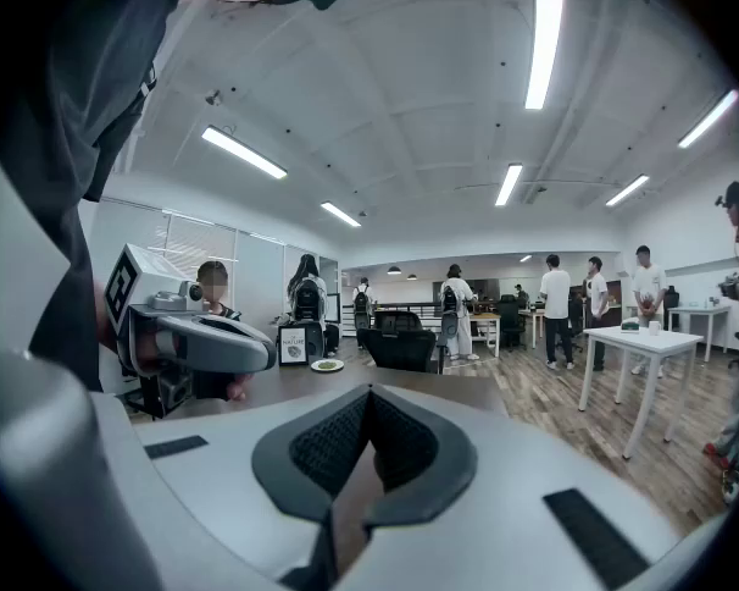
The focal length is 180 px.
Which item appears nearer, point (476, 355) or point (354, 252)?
point (476, 355)

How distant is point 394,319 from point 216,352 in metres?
1.026

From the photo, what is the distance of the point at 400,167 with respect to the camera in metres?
3.152

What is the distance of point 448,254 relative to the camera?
4083mm

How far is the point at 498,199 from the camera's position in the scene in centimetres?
258.6

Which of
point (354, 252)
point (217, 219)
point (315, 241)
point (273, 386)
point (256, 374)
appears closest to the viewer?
point (273, 386)

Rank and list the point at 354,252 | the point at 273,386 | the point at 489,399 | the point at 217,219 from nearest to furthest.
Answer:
the point at 489,399 < the point at 273,386 < the point at 217,219 < the point at 354,252

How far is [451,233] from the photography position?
13.212 ft

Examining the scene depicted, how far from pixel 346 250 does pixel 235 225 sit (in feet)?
10.321

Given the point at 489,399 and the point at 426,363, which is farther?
the point at 426,363

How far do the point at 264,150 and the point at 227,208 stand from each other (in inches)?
45.60

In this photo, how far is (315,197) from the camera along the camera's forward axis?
3960 mm

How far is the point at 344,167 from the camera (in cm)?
319.9

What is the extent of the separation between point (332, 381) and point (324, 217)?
15.961 feet

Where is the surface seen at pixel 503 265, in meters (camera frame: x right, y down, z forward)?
(3.507, -0.797, 4.168)

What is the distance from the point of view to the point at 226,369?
0.114 m

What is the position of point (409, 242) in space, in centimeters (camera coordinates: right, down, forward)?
(99.8, -134.8, 450.4)

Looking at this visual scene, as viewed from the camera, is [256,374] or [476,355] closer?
[256,374]

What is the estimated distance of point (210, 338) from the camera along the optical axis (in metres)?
0.111

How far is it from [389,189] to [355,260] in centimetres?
215.4

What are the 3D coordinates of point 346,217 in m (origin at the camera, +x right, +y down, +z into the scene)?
(-0.470, -1.598, 3.630)

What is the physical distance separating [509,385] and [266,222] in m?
4.724

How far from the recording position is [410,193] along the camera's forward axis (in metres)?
3.941
